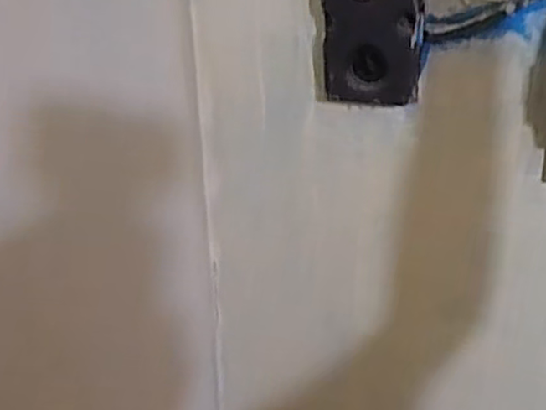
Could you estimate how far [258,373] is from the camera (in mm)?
747

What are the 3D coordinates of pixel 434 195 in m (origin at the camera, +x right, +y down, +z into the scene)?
(0.146, -0.008, 0.595)

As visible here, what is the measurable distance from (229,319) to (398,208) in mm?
237

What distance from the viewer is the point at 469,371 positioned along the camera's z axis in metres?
0.654

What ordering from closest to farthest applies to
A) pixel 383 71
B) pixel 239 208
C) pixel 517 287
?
1. pixel 383 71
2. pixel 517 287
3. pixel 239 208

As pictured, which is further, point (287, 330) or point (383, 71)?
point (287, 330)

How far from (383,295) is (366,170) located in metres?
0.136

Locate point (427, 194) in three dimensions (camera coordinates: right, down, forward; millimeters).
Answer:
(140, -9, 596)

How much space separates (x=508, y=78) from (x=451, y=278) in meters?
0.193

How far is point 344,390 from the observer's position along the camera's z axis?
0.721m

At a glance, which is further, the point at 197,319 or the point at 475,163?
the point at 197,319

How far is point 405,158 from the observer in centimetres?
59.2

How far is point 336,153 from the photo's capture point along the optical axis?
609 millimetres

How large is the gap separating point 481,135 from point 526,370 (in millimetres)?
238

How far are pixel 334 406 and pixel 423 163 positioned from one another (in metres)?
0.308

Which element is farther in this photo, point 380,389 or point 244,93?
point 380,389

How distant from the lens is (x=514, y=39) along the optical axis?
0.520 m

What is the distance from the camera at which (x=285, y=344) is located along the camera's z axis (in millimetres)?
723

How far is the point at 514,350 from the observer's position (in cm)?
62.3

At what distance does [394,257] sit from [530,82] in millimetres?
203

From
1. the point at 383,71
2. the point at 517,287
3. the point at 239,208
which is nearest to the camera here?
the point at 383,71

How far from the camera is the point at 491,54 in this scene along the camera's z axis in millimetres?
532

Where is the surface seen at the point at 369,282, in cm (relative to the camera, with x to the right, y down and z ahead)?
(9.8, 7.9, 66.0)
